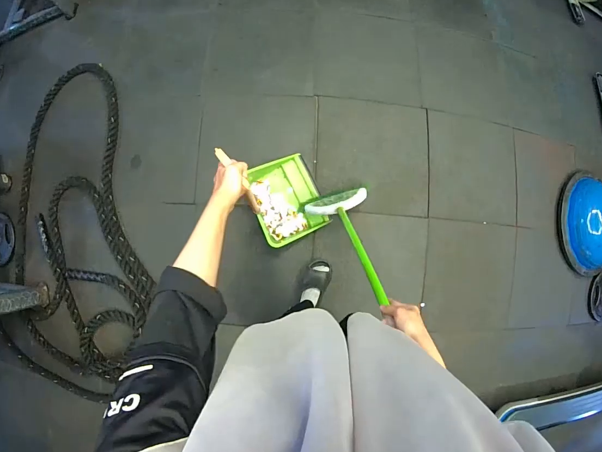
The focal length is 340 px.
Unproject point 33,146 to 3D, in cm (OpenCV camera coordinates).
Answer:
(-133.0, -43.0, 125.8)

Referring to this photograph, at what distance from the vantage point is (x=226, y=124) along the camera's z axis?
4.552 ft

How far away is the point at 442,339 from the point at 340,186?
0.77 m

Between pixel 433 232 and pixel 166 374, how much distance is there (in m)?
1.29

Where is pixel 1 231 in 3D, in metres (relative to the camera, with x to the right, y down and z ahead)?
(-1.557, 0.004, 1.238)

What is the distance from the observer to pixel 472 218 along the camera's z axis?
133.5 centimetres

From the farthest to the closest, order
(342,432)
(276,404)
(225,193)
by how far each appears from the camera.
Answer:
1. (225,193)
2. (276,404)
3. (342,432)

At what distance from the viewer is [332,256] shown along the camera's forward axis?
51.62 inches

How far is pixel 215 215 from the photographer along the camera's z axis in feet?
1.59

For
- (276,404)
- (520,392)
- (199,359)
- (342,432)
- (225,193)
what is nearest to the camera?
(342,432)

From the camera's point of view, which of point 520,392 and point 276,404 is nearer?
point 276,404

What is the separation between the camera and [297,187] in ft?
4.42

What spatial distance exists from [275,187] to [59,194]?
3.347 ft

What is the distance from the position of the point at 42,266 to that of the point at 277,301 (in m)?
1.13

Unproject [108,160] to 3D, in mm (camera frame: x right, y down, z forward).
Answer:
(-840, -304, 1291)

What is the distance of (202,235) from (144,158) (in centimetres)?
108.6

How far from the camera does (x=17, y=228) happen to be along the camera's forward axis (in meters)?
1.24

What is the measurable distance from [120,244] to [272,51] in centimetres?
109.0

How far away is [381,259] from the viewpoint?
1.39m

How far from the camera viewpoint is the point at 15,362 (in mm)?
1339

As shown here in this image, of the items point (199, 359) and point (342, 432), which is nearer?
point (342, 432)

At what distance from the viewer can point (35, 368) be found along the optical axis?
123.5 centimetres

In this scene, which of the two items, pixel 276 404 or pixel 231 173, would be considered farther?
pixel 231 173
